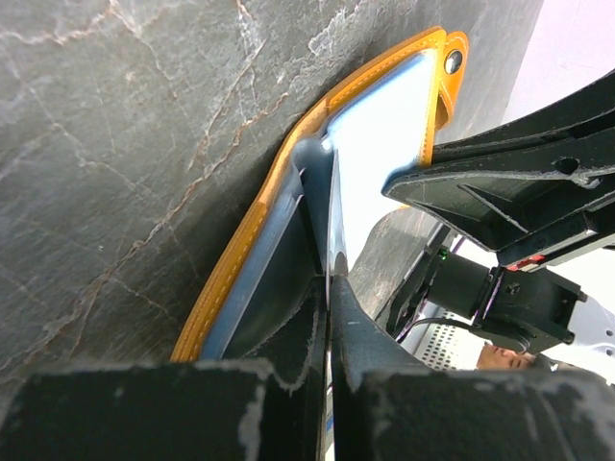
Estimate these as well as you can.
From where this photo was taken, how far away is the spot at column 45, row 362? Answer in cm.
8.5
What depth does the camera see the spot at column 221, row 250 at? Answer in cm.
12.1
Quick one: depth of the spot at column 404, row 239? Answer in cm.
32.5
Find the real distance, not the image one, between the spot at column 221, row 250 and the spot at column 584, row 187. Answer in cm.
16.1
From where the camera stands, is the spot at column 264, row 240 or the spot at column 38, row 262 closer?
spot at column 38, row 262
